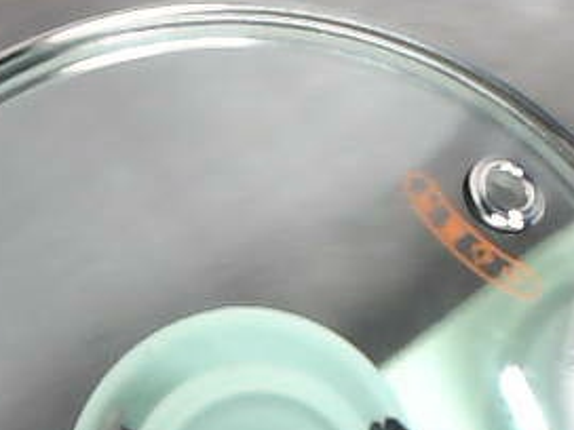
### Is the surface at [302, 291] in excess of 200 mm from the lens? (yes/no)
Yes.

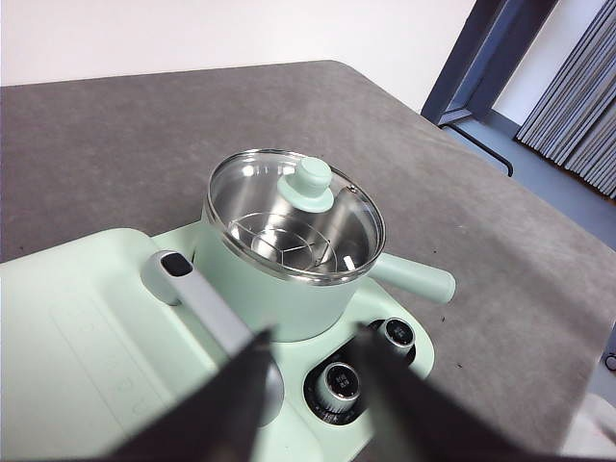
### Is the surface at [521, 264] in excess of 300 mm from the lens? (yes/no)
Yes.

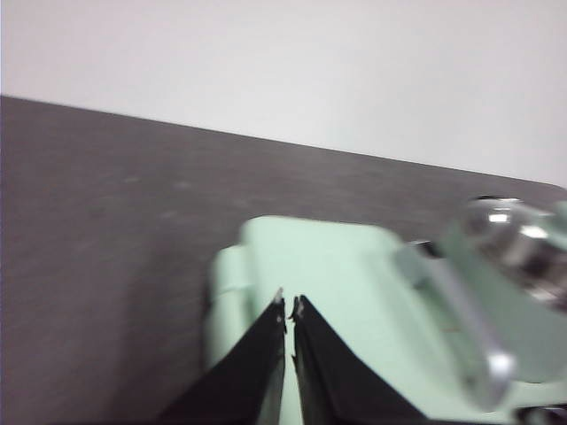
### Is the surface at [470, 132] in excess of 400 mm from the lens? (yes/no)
Yes.

